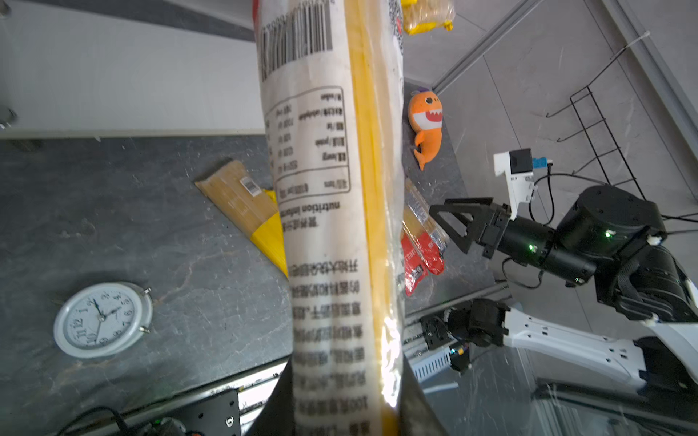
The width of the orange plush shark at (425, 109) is 3.3 in.
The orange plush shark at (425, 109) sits 29.1 in from the camera.
